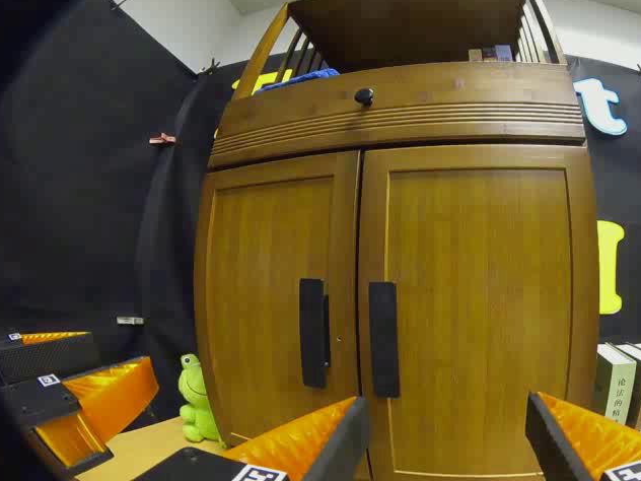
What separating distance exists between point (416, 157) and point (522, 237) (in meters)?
0.171

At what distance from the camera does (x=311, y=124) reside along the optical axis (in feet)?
1.527

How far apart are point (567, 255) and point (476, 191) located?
136 mm

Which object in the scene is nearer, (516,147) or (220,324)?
(516,147)

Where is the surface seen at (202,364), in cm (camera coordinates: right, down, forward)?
(-21.3, 21.7, 48.4)

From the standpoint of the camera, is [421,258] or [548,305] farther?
[421,258]

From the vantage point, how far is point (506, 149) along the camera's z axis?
0.330 meters

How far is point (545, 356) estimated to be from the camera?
0.272 meters

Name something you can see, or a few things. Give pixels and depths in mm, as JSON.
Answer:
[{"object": "brown wooden shoe cabinet", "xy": [403, 124], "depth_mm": 401}, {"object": "dark vertical handle", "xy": [313, 333], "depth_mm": 371}, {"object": "green frog toy", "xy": [197, 406], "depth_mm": 578}]

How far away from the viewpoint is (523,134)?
1.069ft

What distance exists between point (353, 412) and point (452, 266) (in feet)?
0.846

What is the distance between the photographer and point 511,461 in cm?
27.0

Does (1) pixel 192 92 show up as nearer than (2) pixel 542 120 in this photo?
No

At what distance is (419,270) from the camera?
357mm

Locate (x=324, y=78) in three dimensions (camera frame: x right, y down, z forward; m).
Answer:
(-0.018, -0.299, 0.486)

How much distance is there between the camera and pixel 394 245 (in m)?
0.375

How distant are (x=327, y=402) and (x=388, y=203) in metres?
0.303

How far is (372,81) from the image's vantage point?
44.2 centimetres
